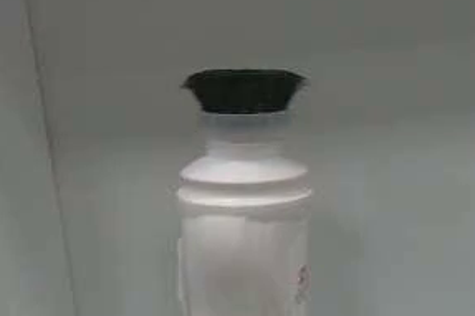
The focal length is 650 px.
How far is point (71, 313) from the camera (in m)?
0.275
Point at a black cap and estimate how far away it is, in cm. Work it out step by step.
Pixel: (222, 90)
Endpoints: (244, 70), (244, 114)
Size in the image = 114 − 70 = 44 px
Actual size ≈ 1.1 cm
Depth = focal length × actual size / size in the image = 650 × 1.1 / 44 = 16.3 cm
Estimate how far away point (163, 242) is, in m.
0.271
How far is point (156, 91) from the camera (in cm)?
25.5
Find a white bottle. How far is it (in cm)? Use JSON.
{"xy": [244, 196], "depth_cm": 17.2}
